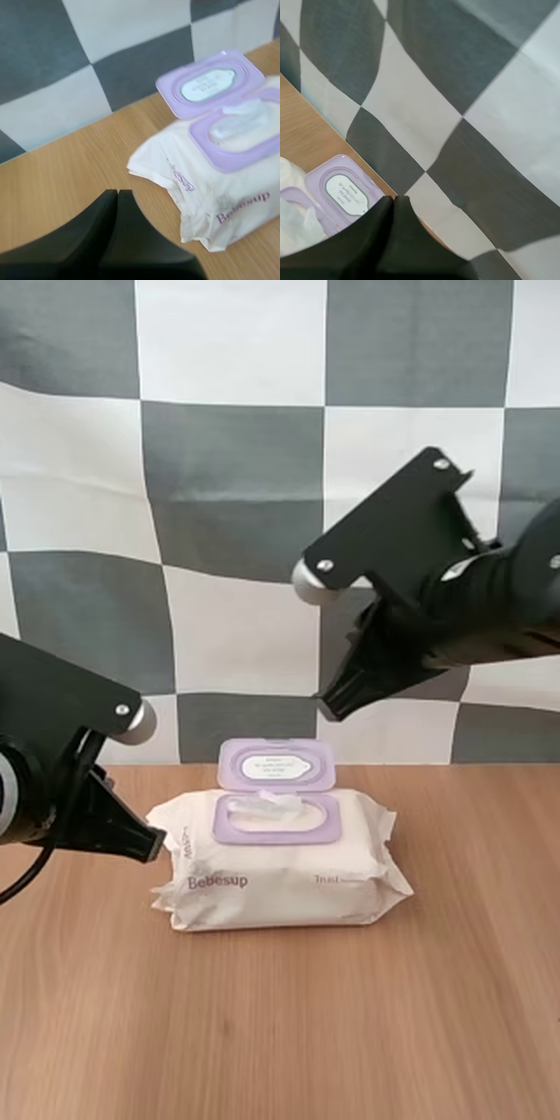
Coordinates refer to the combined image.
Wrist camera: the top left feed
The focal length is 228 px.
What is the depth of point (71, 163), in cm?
32.9
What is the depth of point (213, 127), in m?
0.218
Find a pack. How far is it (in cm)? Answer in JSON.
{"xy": [244, 175], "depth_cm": 19.4}
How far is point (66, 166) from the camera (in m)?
0.328
